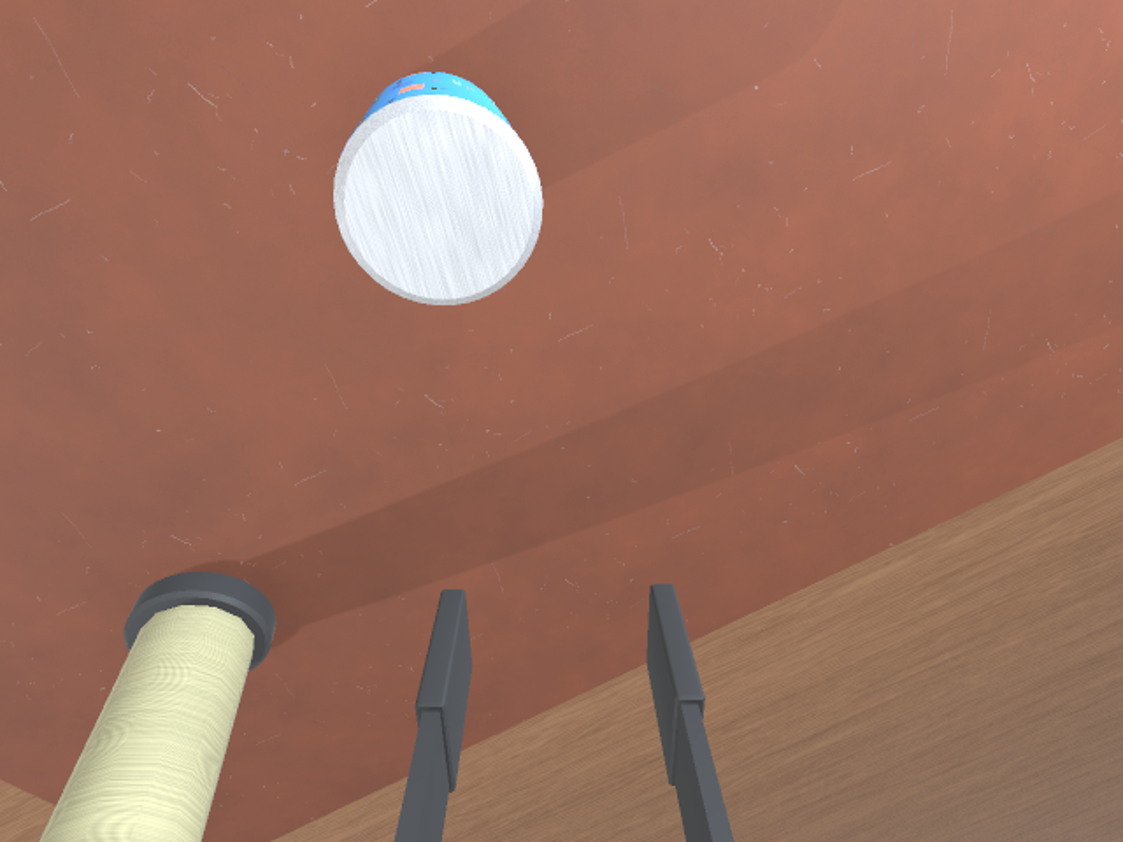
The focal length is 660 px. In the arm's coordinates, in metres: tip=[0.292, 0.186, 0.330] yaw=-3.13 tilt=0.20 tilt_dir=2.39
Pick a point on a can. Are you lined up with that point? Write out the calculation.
Can: at (437, 192)
Where the gripper would land: (484, 271)
Offset right in the image ≈ -0.019 m
Offset up in the image ≈ 0.067 m
Image right, in the arm's axes = (cos(yaw), sin(yaw)) = (cos(-3.13), sin(-3.13)) = (-1.000, -0.012)
Image up, in the arm's axes = (-sin(yaw), cos(yaw)) = (0.012, -1.000)
Move = offset right * image right + offset up * image up = -0.019 * (-1.000, -0.012) + 0.067 * (0.012, -1.000) = (0.020, -0.067) m
Target = tip + move = (0.292, 0.186) + (0.020, -0.067) = (0.312, 0.119) m
Length of the move = sqrt(0.020^2 + (-0.067)^2) = 0.070 m
Lined up (within 0.02 m)? 0.070 >= 0.02, so no
